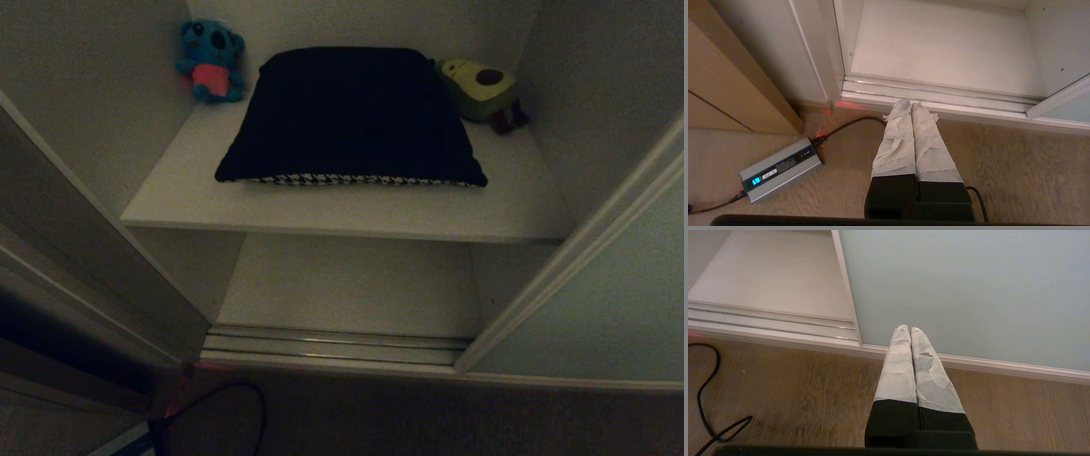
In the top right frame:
grip width for the silver power brick at [779, 168]	10.0 cm
nearer item, the silver rails at [939, 96] vs the silver power brick at [779, 168]	the silver power brick
